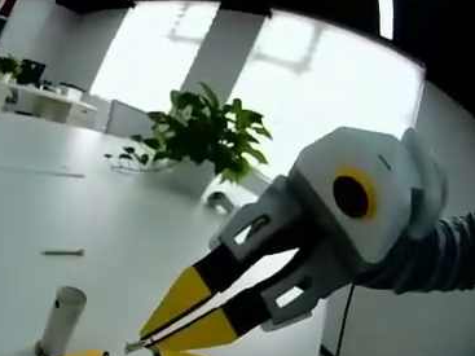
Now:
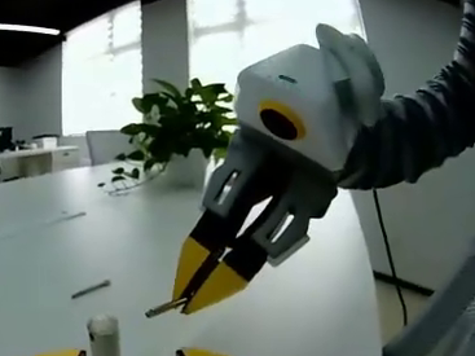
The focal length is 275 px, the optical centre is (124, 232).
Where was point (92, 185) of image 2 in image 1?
[99, 153]
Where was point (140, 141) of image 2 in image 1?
[161, 131]
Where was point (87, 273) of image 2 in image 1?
[64, 236]
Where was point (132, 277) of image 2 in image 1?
[106, 257]
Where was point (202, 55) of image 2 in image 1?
[252, 78]
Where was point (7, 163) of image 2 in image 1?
[25, 97]
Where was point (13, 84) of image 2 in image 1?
[65, 27]
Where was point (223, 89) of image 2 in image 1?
[259, 120]
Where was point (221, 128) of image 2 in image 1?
[241, 154]
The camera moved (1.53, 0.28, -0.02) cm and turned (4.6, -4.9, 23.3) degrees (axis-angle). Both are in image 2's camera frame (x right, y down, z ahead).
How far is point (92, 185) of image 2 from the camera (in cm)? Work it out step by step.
Same point in image 1: (99, 153)
Lens distortion: small
With the camera's turn undone = (99, 153) rotated by (-4.6, 4.9, -23.3) degrees = (98, 188)
Disparity in x = 98 − 92 = 6 px, too small to triangulate
Estimated depth ≈ 91.8 cm
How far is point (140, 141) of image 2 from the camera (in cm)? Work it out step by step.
Same point in image 1: (161, 131)
Lens distortion: too large to triangulate
Estimated depth ≈ 88.0 cm
